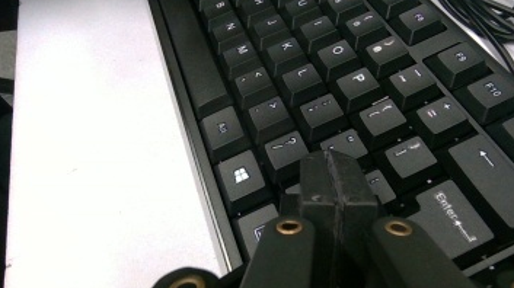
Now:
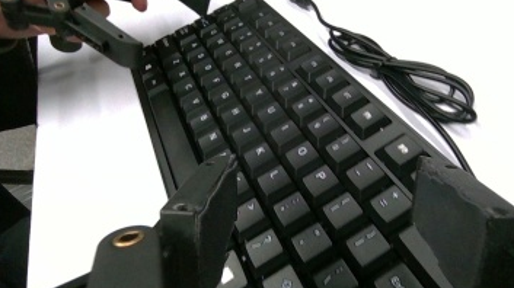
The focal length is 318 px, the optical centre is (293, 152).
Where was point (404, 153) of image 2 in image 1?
[461, 61]
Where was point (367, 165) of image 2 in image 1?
[415, 71]
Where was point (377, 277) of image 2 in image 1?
[419, 191]
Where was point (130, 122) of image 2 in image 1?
[130, 10]
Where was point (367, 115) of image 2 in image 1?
[419, 17]
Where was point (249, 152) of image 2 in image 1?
[274, 46]
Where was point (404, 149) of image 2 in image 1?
[461, 57]
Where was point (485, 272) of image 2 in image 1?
on the gripper
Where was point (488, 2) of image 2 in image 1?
out of view
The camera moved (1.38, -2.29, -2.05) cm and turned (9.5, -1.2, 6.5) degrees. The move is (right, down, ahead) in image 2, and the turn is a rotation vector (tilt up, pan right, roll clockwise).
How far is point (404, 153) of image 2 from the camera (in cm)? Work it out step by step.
Same point in image 1: (461, 61)
Lens distortion: small
With the camera's turn undone = (461, 61) rotated by (-9.5, 1.2, -6.5) degrees = (455, 97)
Parallax in y = 97 − 153 = -56 px
Pixels from centre = 97 − 152 = -55 px
Depth = (focal length × move down − pixels from centre × move ahead) ÷ parallax = (318 × (-2.29) − (-55) × (-2.05)) ÷ (-56) = (-728.22 − 112.75) ÷ (-56) = -840.97 ÷ (-56) = 15.0 cm
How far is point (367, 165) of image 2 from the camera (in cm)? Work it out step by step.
Same point in image 1: (415, 71)
Lens distortion: small
With the camera's turn undone = (415, 71) rotated by (-9.5, 1.2, -6.5) degrees = (412, 112)
Parallax in y = 112 − 165 = -53 px
Pixels from centre = 112 − 152 = -40 px
Depth = (focal length × move down − pixels from centre × move ahead) ÷ parallax = (318 × (-2.29) − (-40) × (-2.05)) ÷ (-53) = (-728.22 − 82) ÷ (-53) = -810.22 ÷ (-53) = 15.3 cm
